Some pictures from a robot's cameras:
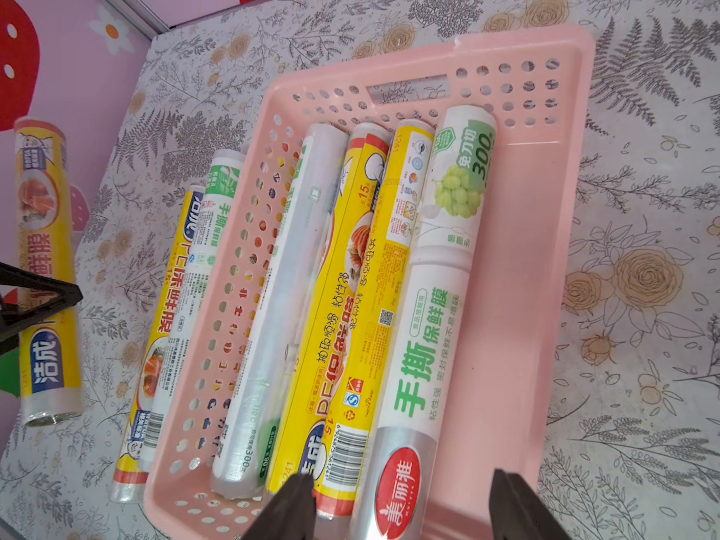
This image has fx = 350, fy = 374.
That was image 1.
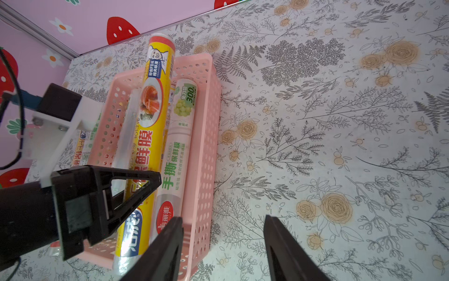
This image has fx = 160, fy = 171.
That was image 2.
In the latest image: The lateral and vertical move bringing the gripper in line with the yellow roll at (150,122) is 10.7 cm to the left and 0.3 cm up.
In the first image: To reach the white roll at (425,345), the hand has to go right.
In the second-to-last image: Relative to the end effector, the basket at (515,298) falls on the right.
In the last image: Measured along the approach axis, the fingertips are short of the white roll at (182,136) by 21.6 cm.
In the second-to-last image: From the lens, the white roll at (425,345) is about 22.9 cm away.
